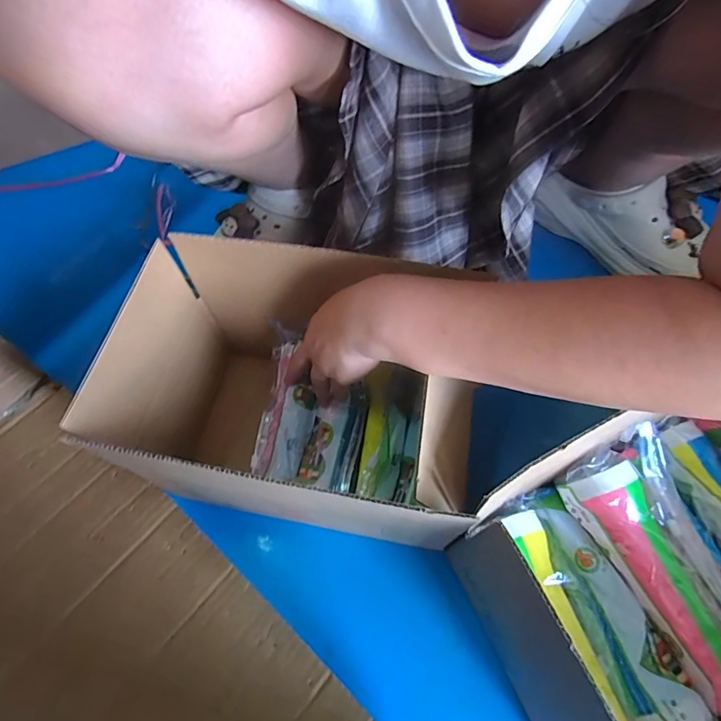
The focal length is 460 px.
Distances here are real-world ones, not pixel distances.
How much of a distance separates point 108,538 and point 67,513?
0.170 feet

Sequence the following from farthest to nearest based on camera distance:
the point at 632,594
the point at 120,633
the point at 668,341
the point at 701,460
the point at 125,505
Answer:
the point at 125,505, the point at 120,633, the point at 701,460, the point at 632,594, the point at 668,341

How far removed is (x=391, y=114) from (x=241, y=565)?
41.2 cm

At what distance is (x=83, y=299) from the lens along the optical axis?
22.64 inches

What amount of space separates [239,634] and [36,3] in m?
0.433

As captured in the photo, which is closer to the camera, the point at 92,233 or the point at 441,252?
the point at 441,252

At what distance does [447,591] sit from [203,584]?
0.719 feet

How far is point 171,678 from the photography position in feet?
1.254

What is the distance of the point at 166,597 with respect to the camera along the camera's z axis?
0.412 meters

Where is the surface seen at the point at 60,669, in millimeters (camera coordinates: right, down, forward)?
(-254, 262, 388)

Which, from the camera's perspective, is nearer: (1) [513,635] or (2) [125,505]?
(1) [513,635]

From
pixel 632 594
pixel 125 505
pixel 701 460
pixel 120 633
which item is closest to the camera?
pixel 632 594

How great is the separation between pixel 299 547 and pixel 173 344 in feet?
0.726

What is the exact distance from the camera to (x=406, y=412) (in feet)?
1.447

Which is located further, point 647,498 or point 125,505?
point 125,505

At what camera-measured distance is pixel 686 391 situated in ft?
0.710

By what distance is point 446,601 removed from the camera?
1.315ft

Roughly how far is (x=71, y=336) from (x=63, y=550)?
9.90 inches

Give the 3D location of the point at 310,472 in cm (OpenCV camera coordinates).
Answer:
(-4.5, 10.0, 41.1)

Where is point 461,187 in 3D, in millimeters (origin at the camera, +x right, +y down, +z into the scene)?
(92, -157, 416)

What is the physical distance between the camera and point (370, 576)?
42.7 centimetres

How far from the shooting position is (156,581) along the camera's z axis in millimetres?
418

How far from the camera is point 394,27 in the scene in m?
0.213
